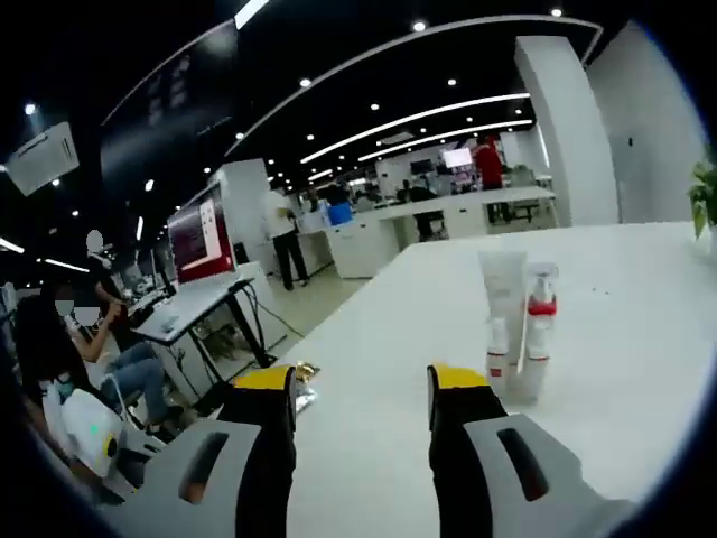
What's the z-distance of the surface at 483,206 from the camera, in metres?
2.079
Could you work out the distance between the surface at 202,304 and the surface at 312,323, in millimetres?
2006
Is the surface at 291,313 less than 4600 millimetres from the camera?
Yep
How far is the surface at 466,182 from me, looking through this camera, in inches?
183.0
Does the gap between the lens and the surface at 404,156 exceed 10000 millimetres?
Nope
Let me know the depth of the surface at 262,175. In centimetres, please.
451.2
